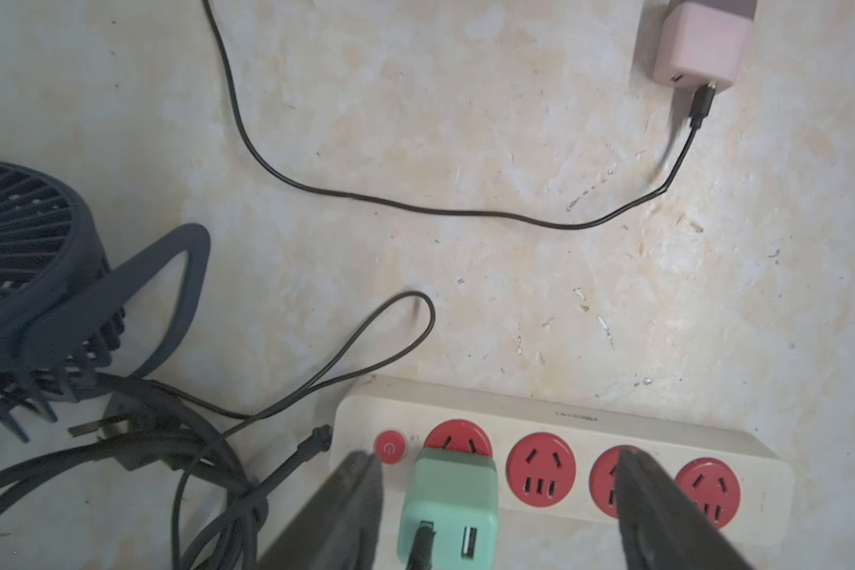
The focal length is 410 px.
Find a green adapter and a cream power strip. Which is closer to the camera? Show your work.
Green adapter: pixel (449, 508), depth ≈ 16.5 cm
Cream power strip: pixel (583, 417), depth ≈ 22.8 cm
Depths: 16.5 < 22.8
Closer to the camera: green adapter
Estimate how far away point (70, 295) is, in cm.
16.1
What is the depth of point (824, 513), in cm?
24.7
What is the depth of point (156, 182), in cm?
22.7
